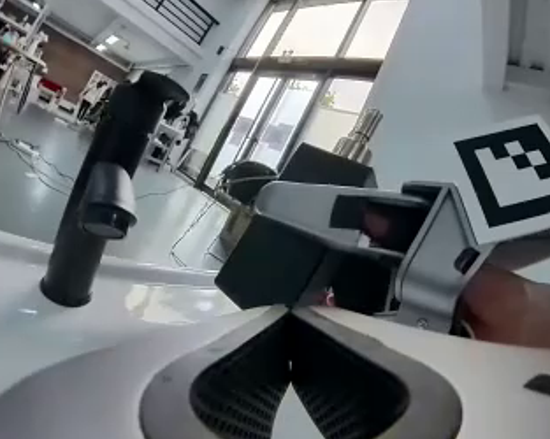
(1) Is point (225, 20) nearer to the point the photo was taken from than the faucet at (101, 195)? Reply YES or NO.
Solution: NO
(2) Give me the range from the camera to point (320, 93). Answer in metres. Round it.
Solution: 3.35
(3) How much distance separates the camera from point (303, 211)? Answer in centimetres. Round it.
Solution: 16
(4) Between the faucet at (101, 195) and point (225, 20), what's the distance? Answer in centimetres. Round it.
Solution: 671
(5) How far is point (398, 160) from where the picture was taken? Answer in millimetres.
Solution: 2305
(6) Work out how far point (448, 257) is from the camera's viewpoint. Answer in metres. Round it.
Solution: 0.11
